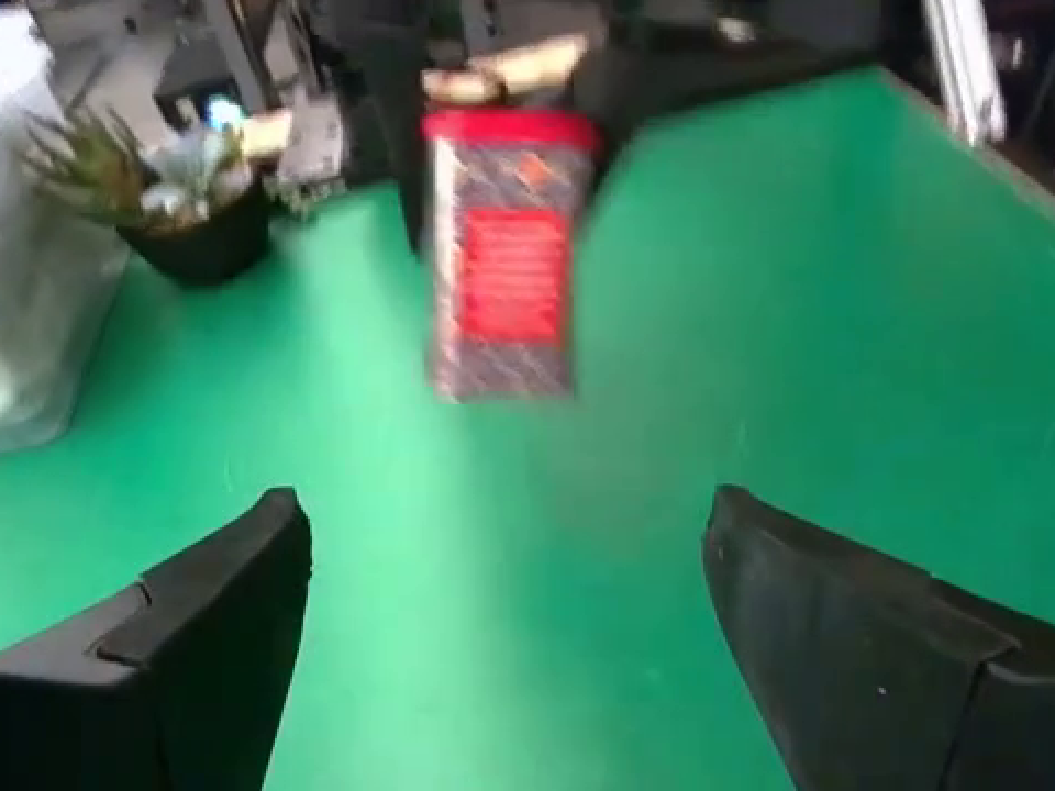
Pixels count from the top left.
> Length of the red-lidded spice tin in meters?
around 0.083 meters
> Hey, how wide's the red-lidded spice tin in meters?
About 0.041 meters across.
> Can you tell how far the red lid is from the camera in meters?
The red lid sits about 0.196 meters away.
